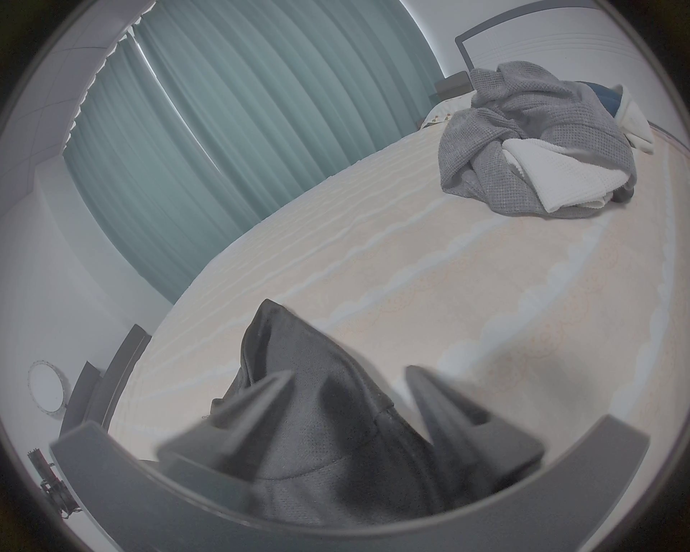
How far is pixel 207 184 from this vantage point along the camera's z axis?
1.10 meters

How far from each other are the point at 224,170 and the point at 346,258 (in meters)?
1.42

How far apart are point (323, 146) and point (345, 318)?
128.7 centimetres

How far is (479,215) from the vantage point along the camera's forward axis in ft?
0.49

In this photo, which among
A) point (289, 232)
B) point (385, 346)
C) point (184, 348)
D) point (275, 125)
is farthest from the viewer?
point (275, 125)

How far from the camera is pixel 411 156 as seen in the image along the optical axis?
0.42 metres

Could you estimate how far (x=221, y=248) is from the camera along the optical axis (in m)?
1.37

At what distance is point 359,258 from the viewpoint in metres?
0.20

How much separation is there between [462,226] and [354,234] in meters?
0.14

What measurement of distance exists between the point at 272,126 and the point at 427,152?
43.73 inches

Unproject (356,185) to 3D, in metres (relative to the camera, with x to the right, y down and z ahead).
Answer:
(0.031, -0.240, 0.462)

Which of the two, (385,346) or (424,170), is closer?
(385,346)

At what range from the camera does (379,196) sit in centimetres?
31.3

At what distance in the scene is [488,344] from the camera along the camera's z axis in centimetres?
8.1

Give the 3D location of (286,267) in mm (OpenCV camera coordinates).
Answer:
(-92, -14, 289)

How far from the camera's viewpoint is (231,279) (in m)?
0.44

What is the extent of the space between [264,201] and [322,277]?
4.148 ft

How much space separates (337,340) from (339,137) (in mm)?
1320

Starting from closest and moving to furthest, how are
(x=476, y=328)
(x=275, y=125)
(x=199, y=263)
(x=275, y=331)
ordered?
(x=476, y=328)
(x=275, y=331)
(x=275, y=125)
(x=199, y=263)

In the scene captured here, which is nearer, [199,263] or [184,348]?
[184,348]

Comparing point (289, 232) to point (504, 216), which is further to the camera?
point (289, 232)

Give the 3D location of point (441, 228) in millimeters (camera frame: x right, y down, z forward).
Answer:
(94, -46, 166)

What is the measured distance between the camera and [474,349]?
83mm
